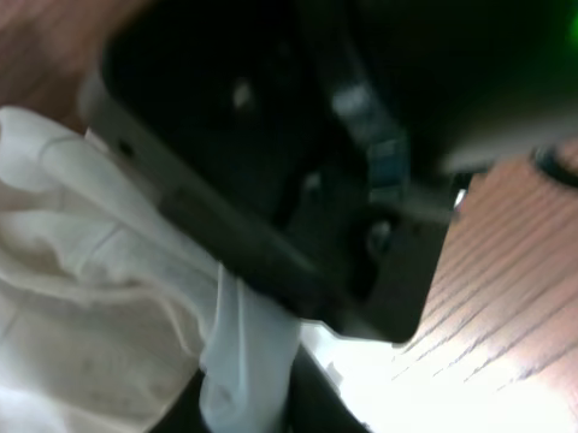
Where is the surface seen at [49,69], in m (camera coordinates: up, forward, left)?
(0.065, 0.164, 0.105)

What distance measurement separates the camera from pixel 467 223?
158 mm

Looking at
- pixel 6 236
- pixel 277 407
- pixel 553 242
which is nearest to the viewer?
pixel 277 407

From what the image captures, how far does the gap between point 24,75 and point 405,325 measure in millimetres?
186

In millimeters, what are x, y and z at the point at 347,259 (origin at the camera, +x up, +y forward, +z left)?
(-7, 63, -9)

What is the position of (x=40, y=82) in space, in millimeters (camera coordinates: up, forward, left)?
(59, 164, 110)

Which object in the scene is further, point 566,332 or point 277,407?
point 566,332

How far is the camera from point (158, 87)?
0.158 feet

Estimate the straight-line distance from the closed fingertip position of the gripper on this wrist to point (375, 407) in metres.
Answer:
0.089

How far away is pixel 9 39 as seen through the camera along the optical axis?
16.4 centimetres

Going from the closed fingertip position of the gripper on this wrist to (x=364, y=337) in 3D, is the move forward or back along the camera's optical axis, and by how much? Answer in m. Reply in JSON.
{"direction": "back", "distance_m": 0.025}

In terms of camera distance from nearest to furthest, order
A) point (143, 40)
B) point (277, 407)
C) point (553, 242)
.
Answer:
point (143, 40) < point (277, 407) < point (553, 242)

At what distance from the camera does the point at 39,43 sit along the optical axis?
6.44 inches

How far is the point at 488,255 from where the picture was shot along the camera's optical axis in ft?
0.518

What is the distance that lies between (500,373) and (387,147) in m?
0.138

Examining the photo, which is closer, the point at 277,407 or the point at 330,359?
the point at 277,407

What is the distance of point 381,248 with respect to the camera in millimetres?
67

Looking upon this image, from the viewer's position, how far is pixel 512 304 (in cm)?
15.8

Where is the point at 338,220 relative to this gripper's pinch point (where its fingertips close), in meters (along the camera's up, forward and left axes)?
(0.033, -0.032, -0.016)

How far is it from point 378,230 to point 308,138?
2.0 cm

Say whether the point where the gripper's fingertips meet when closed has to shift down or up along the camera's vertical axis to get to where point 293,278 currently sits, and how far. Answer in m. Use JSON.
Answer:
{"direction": "up", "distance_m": 0.024}

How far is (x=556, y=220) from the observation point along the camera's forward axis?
157 millimetres

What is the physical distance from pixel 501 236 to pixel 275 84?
0.133 m

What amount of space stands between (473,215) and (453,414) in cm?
7.9

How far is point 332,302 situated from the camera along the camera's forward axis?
6.5cm

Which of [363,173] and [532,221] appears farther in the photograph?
[532,221]
